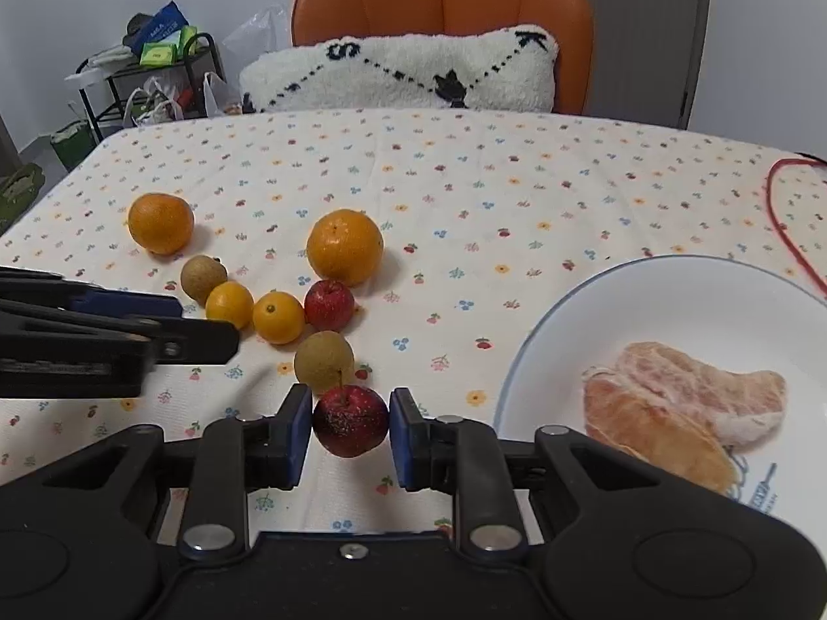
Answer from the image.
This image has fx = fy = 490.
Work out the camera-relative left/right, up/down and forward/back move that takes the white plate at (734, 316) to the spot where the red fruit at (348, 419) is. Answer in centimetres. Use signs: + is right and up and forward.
(-18.2, -1.9, -5.6)
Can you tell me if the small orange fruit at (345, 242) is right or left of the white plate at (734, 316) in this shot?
left
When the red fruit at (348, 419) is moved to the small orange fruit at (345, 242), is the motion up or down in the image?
up
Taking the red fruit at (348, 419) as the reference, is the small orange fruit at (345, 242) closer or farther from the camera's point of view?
farther
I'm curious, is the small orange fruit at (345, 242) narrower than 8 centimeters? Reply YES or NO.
YES
